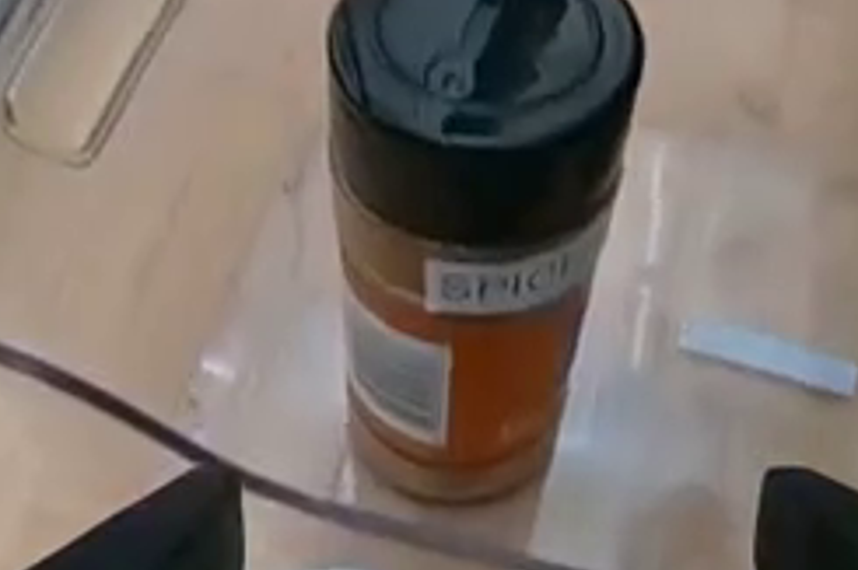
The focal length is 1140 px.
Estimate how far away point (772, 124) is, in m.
0.297
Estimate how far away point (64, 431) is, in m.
0.247
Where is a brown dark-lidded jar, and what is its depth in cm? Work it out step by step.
Position in the image: (481, 22)
Edge pixels: (337, 216), (607, 216)
Size in the image = 607 - 337 = 270 px
Actual size ≈ 4.0 cm
Distance from the camera = focal length × actual size / size in the image = 1140 × 4.0 / 270 = 16.9 cm
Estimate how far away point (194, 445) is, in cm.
24.6
